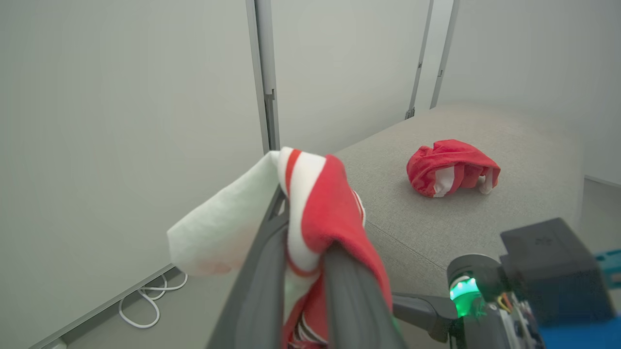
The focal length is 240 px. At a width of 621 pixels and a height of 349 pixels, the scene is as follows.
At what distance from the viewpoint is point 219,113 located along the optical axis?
64.2cm

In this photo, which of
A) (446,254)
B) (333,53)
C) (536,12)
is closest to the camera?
(446,254)

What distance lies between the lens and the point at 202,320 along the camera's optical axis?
2.033 ft

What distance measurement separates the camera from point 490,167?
0.421 meters

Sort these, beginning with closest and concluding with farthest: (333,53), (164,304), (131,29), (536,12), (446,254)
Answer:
(446,254)
(131,29)
(164,304)
(333,53)
(536,12)

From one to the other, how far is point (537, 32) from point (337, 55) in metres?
0.909

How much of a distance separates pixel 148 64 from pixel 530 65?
1487 mm

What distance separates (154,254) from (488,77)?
1.613 metres

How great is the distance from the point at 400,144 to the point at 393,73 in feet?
2.294

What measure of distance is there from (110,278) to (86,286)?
0.159 feet

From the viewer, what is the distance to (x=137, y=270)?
618 mm

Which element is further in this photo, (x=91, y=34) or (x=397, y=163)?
(x=397, y=163)

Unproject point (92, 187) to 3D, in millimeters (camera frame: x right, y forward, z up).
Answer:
(-467, 487, -43)

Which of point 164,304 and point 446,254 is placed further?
point 164,304

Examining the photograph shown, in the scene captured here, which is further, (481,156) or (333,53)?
(333,53)

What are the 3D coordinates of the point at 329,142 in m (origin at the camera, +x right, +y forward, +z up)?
(0.082, 1.053, 0.112)

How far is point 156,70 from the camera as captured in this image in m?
0.503

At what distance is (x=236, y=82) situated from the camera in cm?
64.7

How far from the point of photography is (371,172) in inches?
22.13

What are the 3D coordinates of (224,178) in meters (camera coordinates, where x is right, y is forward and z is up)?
(-0.264, 0.725, -0.035)

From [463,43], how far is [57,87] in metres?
1.581

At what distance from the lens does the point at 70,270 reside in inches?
19.82

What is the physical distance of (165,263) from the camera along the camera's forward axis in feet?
2.204
